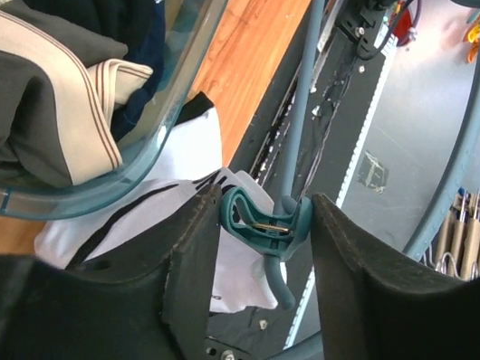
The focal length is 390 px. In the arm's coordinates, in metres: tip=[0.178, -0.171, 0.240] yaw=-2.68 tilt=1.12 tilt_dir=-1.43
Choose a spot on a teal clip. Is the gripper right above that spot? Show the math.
Teal clip: at (267, 227)
Spot straight below the gripper: (158, 198)
Gap right in the image: about -0.003 m
Gap up in the image: about -0.012 m
Image right, in the arm's axes = (cos(yaw), sin(yaw)) = (cos(-2.68), sin(-2.68)) = (-0.895, -0.445)
Image up, in the arm's axes = (-sin(yaw), cos(yaw)) = (0.445, -0.895)
Move = gap right * image right + gap up * image up = -0.003 * (-0.895, -0.445) + (-0.012) * (0.445, -0.895) = (-0.003, 0.012) m
Goal = tip + move = (0.178, -0.171) + (-0.003, 0.012) = (0.175, -0.159) m
Distance to move = sqrt((-0.003)^2 + 0.012^2) = 0.012 m
Lined up (within 0.02 m)? 0.012 < 0.02, so yes
